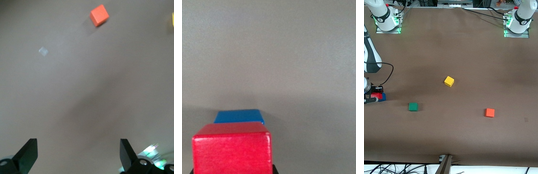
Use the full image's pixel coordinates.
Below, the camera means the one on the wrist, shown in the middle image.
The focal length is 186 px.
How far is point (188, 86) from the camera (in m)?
0.21
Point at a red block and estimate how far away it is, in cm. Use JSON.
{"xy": [231, 165], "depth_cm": 11.7}
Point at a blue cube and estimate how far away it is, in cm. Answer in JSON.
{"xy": [239, 116], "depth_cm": 19.5}
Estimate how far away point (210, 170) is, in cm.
11.7
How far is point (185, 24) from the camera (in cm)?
19.8
